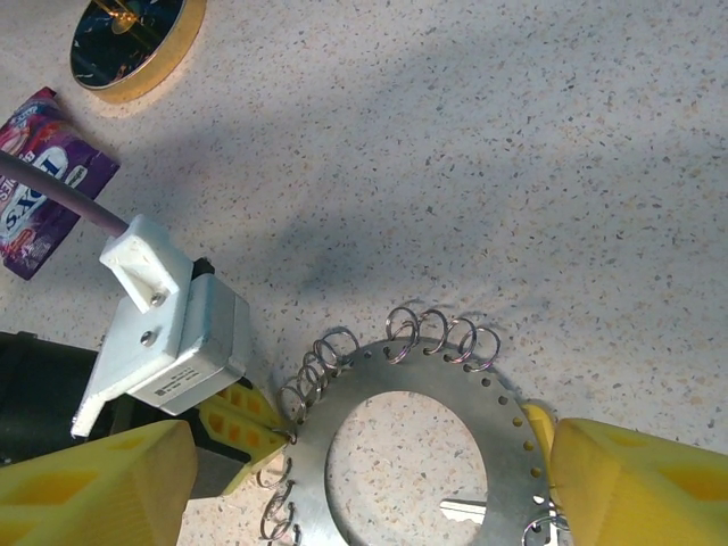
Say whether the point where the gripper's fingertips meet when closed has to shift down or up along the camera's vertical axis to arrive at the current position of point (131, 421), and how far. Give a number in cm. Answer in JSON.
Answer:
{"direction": "down", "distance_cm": 2.5}

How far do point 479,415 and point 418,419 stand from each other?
0.032m

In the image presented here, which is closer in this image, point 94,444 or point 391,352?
point 94,444

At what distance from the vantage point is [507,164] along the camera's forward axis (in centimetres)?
24.8

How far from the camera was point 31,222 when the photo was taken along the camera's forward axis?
38.9 cm

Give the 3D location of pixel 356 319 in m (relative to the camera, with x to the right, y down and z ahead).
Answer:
(-0.005, 0.024, 0.261)

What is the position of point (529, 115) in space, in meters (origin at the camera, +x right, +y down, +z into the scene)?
(0.092, -0.091, 0.250)

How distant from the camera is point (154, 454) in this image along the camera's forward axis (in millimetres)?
78

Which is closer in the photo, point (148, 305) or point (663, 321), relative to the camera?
point (148, 305)

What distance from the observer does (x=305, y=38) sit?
0.339 meters

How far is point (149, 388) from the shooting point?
158mm

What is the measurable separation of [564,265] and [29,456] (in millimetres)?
253

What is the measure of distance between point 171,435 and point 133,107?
16.25 inches

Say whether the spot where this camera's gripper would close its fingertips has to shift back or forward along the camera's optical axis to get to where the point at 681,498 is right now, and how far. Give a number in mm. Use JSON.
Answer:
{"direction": "back", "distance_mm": 32}

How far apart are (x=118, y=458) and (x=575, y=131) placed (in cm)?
24.9

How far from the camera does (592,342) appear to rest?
20.8 centimetres

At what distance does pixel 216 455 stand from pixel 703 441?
0.210 m

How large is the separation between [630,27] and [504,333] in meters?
0.180

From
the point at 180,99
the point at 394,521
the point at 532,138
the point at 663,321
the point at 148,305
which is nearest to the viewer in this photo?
the point at 148,305

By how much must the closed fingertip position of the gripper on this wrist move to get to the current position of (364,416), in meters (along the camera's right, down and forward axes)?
(-0.002, 0.042, 0.151)

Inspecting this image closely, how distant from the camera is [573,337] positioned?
8.35 inches

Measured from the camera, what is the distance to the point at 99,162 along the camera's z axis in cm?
38.9

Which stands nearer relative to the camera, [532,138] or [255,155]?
[532,138]

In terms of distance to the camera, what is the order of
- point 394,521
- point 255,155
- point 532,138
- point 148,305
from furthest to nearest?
point 255,155 > point 532,138 > point 394,521 > point 148,305

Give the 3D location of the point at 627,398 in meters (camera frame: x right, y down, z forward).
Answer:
(0.117, 0.054, 0.197)

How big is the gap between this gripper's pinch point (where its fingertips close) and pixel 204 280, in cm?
10.6

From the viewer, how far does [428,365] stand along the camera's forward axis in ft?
0.770
